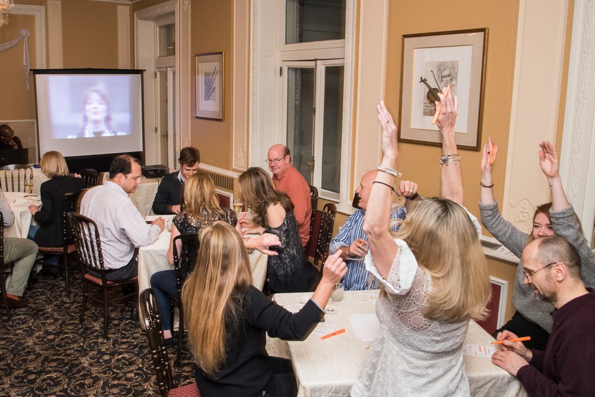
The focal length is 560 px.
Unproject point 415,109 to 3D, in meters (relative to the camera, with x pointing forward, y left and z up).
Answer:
(4.11, -0.86, 0.65)

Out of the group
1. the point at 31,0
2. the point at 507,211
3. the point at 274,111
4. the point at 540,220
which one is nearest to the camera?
the point at 540,220

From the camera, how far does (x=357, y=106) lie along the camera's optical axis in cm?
462

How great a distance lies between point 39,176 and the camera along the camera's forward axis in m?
6.77

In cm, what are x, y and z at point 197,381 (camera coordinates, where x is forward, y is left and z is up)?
(231, 41, -75)

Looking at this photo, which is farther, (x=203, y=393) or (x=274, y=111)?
(x=274, y=111)

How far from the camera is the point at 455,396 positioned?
76.6 inches

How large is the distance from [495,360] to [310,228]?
2.68 metres

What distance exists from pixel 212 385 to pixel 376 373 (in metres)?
0.69

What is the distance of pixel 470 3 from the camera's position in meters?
3.67

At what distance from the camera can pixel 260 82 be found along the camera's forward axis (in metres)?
6.09

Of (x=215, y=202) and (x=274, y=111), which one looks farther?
(x=274, y=111)

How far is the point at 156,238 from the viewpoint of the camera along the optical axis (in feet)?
13.6

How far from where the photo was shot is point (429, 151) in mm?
4043

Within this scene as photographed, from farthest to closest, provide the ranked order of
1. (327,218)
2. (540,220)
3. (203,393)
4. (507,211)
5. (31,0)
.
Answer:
(31,0)
(327,218)
(507,211)
(540,220)
(203,393)

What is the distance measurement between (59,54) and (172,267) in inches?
259

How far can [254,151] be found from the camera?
20.4ft

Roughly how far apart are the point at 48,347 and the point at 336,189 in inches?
115

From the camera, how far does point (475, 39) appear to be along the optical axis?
3.65 meters

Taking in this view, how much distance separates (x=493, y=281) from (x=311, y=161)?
2624 millimetres

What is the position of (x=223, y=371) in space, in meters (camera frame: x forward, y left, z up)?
(2.20, 0.29, -0.68)

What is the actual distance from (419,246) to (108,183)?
9.70 feet

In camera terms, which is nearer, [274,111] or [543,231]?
[543,231]
